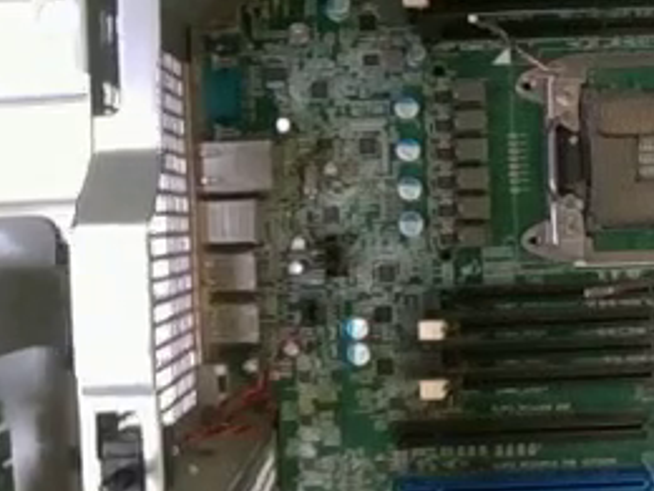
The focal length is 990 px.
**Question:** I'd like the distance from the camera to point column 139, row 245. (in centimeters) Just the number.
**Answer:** 21.1

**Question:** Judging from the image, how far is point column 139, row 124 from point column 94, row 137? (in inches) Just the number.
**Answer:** 0.4

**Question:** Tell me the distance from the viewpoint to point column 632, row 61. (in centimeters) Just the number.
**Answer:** 34.9

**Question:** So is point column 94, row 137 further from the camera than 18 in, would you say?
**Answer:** Nope

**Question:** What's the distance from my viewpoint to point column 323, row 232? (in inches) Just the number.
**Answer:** 14.1

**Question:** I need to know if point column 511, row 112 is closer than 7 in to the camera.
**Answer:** Nope

